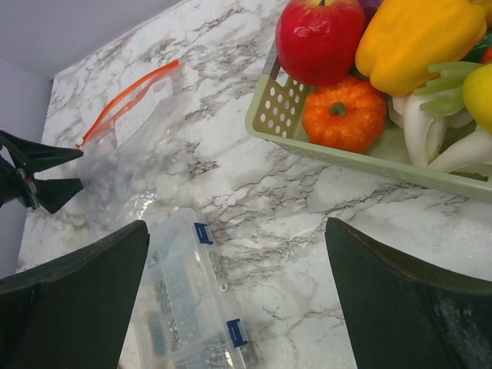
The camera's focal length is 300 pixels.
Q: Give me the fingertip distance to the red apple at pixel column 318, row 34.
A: 18.2 centimeters
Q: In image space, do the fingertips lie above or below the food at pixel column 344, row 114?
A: below
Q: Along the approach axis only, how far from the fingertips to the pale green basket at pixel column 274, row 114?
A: 18.5 centimeters
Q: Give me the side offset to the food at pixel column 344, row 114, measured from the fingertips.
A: 9.6 centimeters to the right
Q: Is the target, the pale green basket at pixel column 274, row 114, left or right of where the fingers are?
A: right
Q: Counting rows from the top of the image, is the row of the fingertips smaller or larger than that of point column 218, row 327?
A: smaller
